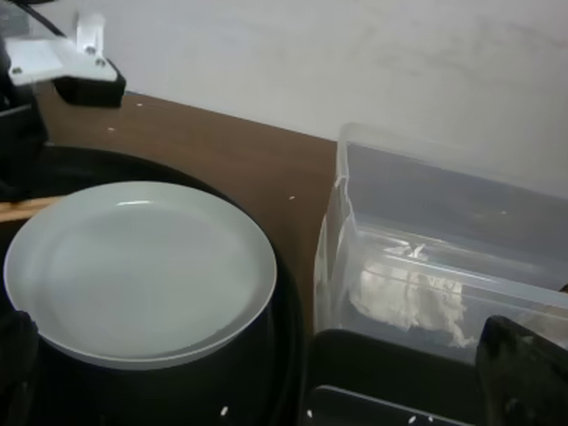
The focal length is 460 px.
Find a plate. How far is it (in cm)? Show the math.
Position in the image: (140, 275)
Edge pixels: (4, 276), (275, 276)
Size in the image = 275 − 4 = 271 px
Real size ≈ 18.1 cm
Depth = focal length × real size / size in the image = 460 × 18.1 / 271 = 30.7 cm
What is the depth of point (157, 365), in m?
0.258
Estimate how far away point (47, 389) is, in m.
0.252
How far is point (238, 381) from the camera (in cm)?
27.5
